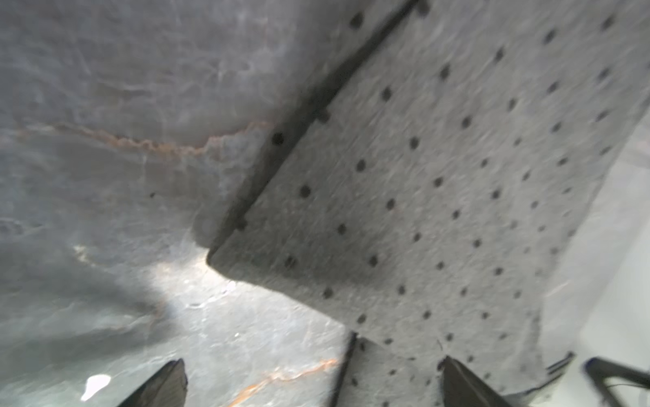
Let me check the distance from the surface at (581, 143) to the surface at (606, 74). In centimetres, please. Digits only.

3.1

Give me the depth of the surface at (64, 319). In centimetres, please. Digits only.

7.9

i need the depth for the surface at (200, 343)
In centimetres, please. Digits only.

10.8

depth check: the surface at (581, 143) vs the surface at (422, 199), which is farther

surface at (581, 143)

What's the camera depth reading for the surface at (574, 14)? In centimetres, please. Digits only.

12.2

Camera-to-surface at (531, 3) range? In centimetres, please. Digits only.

11.1

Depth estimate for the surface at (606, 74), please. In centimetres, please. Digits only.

14.3

